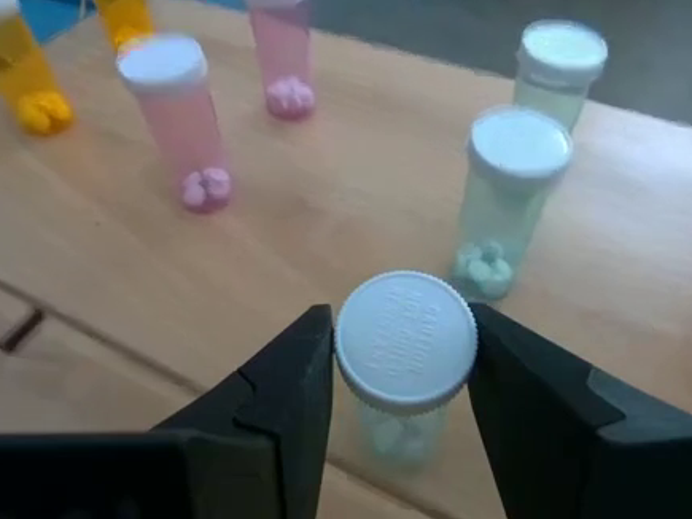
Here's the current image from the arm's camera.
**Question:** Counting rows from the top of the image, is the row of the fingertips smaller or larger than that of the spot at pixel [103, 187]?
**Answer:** Larger.

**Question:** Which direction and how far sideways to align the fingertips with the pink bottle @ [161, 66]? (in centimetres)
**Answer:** Left: 7.1 cm.

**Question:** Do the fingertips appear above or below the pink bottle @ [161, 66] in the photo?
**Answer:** Below.

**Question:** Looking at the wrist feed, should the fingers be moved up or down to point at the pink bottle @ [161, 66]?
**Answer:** Up.

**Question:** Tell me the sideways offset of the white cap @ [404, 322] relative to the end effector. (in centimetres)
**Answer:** Left: 0.2 cm.

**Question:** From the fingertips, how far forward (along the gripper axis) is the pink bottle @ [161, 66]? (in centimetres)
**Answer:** 7.0 cm.

